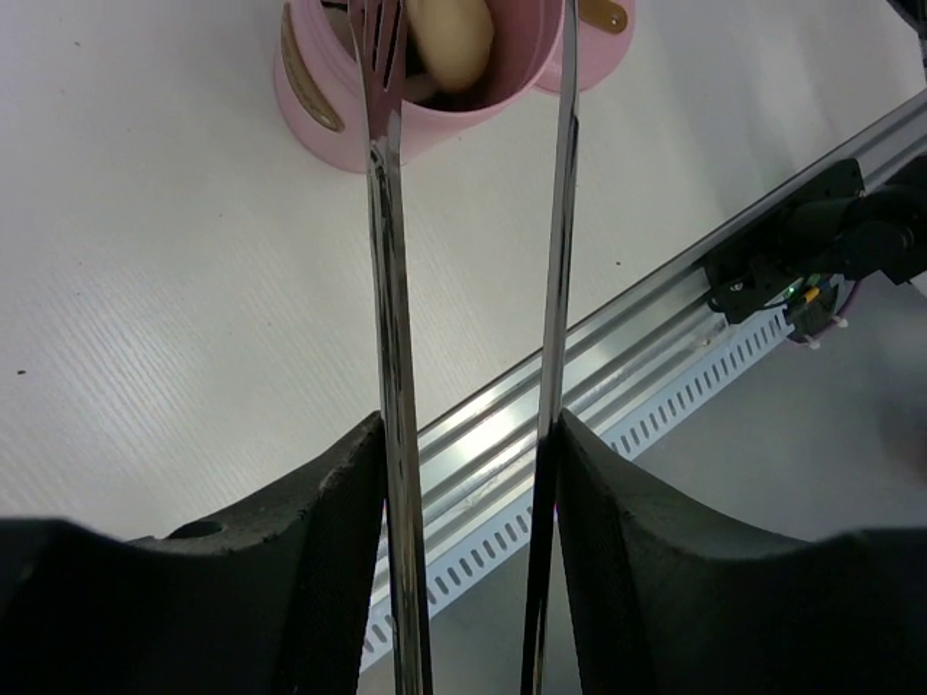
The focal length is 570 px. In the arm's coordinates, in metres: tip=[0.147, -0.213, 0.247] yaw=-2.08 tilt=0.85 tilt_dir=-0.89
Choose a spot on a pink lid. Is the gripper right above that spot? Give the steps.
Pink lid: at (597, 55)
Where the gripper would land: (326, 344)
Gap right in the picture ≈ 0.185 m
Gap up in the picture ≈ 0.196 m
Picture right, in the arm's axes = (cos(yaw), sin(yaw)) = (cos(-2.08), sin(-2.08)) = (-0.487, -0.873)
Picture up, in the arm's axes = (-sin(yaw), cos(yaw)) = (0.873, -0.487)
Move = gap right × picture right + gap up × picture up = 0.185 × (-0.487, -0.873) + 0.196 × (0.873, -0.487) = (0.081, -0.257) m
Goal = tip + move = (0.147, -0.213) + (0.081, -0.257) = (0.228, -0.470) m
Distance to move = √(0.081² + (-0.257)²) = 0.269 m
Lined up (within 0.02 m)? 0.269 ≥ 0.02, so no
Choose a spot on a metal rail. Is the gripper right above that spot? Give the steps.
Metal rail: at (638, 304)
Where the gripper would land: (326, 344)
Gap right in the picture ≈ 0.247 m
Gap up in the picture ≈ 0.022 m
Picture right, in the arm's axes = (cos(yaw), sin(yaw)) = (cos(-2.08), sin(-2.08)) = (-0.487, -0.873)
Picture up, in the arm's axes = (-sin(yaw), cos(yaw)) = (0.873, -0.487)
Move = gap right × picture right + gap up × picture up = 0.247 × (-0.487, -0.873) + 0.022 × (0.873, -0.487) = (-0.101, -0.226) m
Goal = tip + move = (0.147, -0.213) + (-0.101, -0.226) = (0.046, -0.439) m
Distance to move = √((-0.101)² + (-0.226)²) = 0.248 m
Lined up (within 0.02 m)? 0.248 ≥ 0.02, so no
